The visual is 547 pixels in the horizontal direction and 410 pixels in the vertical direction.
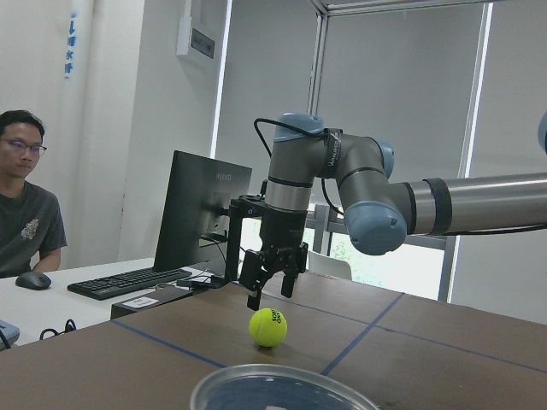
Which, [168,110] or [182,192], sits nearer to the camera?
[182,192]

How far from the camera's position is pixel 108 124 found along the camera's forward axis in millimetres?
2325

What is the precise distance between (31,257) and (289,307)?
1245mm

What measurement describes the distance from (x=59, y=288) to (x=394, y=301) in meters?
0.99

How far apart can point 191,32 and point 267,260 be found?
7.507 feet

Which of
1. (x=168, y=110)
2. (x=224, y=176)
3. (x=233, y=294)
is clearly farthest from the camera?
(x=168, y=110)

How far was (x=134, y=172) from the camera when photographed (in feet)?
7.61

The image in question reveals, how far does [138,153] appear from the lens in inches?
91.77

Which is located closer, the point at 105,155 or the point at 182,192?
the point at 182,192

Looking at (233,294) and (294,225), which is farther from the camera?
(233,294)

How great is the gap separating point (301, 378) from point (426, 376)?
0.24m

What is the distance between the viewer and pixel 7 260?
5.100 feet

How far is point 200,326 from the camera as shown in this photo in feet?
2.53

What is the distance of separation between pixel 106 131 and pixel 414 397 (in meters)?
2.23

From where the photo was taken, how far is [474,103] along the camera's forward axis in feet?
7.58

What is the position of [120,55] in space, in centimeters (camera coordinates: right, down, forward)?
(-88.1, -87.6, 228.8)

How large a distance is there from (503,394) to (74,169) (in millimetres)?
2424

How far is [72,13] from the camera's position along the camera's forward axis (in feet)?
7.71

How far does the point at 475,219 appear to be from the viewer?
1.838ft

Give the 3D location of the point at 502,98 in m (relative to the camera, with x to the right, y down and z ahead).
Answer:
(1.278, -0.605, 2.212)

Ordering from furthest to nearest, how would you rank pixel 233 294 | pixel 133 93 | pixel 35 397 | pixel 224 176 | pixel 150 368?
pixel 133 93
pixel 224 176
pixel 233 294
pixel 150 368
pixel 35 397

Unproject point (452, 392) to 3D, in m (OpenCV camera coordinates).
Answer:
(0.285, 0.296, 0.629)

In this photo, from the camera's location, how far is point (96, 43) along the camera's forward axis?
93.28 inches
